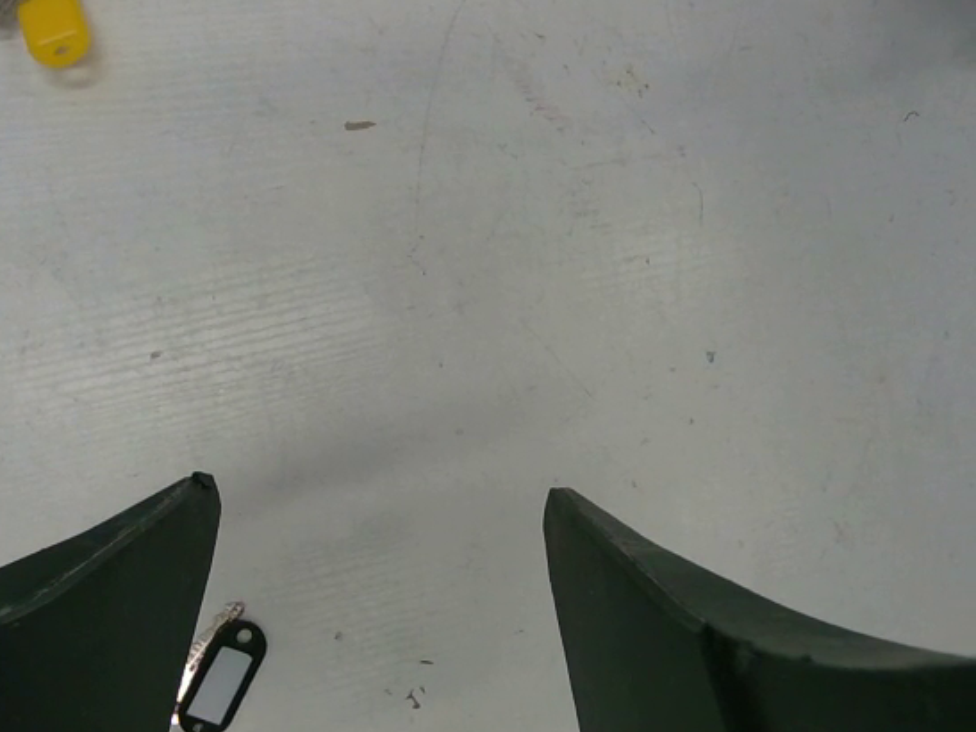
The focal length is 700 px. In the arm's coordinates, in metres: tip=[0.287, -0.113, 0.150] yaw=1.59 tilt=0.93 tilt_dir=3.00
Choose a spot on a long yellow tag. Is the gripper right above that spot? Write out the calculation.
Long yellow tag: at (57, 36)
Where the gripper would land: (321, 470)
Offset right in the picture ≈ -0.099 m
Offset up in the picture ≈ 0.156 m
Picture right, in the arm's axes = (cos(yaw), sin(yaw)) = (cos(1.59), sin(1.59)) = (-0.019, 1.000)
Picture up, in the arm's axes = (-sin(yaw), cos(yaw)) = (-1.000, -0.019)
Move = offset right * picture right + offset up * picture up = -0.099 * (-0.019, 1.000) + 0.156 * (-1.000, -0.019) = (-0.154, -0.102) m
New position = tip + move = (0.287, -0.113) + (-0.154, -0.102) = (0.133, -0.215) m
Distance to move = sqrt((-0.154)^2 + (-0.102)^2) = 0.185 m
Lined up (within 0.02 m)? 0.185 >= 0.02, so no
